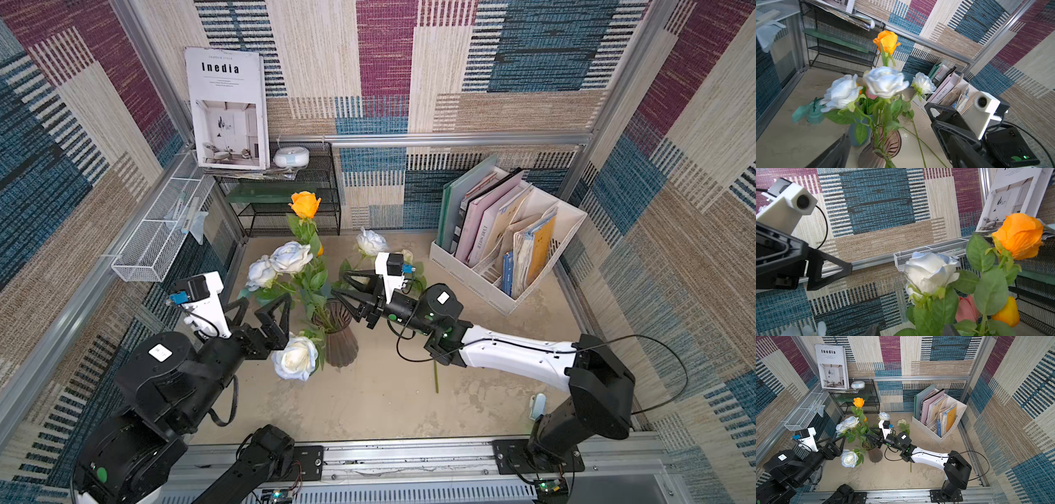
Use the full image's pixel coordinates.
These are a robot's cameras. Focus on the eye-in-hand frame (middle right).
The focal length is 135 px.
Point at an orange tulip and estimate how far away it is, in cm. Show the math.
Pixel: (1006, 314)
Endpoints: (1002, 308), (1018, 322)
Apparent span = √((1018 − 1002)² + (322 − 308)²) = 21 px
Physical span ≈ 3.0 cm
Depth = focal length × physical span ÷ apparent span = 135 × 3.0 ÷ 21 = 19.3 cm
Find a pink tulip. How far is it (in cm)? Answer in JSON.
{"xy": [967, 310], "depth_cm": 20.7}
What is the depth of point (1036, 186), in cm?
37.0
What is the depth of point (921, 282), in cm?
17.3
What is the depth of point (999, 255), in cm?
20.6
